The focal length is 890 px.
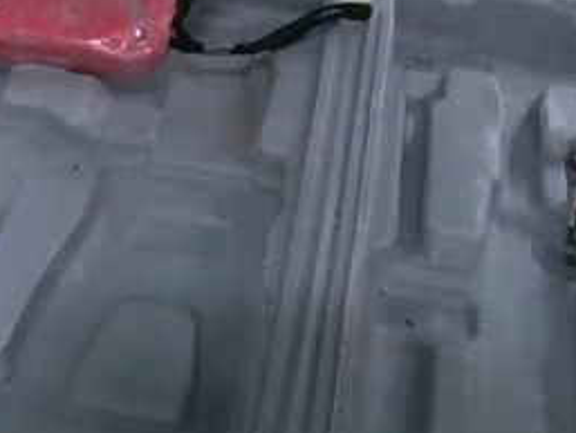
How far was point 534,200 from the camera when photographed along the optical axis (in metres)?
0.247

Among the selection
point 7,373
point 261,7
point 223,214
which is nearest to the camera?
point 7,373

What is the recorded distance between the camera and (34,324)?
21.4 cm

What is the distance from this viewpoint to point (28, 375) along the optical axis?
8.13 inches

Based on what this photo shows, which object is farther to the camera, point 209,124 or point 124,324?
point 209,124

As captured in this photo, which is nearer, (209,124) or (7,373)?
(7,373)

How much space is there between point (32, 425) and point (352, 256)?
86 millimetres

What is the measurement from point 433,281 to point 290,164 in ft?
0.161

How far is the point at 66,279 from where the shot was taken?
0.223 meters

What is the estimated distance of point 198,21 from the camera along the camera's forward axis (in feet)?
0.934

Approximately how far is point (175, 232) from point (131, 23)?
0.068 meters

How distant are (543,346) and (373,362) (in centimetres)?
4.2

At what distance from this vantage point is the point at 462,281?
23.1 cm

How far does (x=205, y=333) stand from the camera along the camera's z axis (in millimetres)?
217

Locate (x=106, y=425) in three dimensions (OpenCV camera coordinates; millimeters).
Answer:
(-41, 47, 201)

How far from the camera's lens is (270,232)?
0.234 metres

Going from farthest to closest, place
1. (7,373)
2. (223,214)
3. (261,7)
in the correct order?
(261,7), (223,214), (7,373)

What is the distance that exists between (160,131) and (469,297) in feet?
0.315

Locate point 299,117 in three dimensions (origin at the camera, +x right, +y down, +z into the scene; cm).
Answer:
(0.3, -2.9, 25.4)

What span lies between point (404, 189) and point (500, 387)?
0.057 m

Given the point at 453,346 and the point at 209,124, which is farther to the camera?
the point at 209,124

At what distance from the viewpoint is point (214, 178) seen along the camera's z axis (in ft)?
0.803

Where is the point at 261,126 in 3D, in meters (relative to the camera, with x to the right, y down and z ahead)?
(-0.008, -0.026, 0.254)
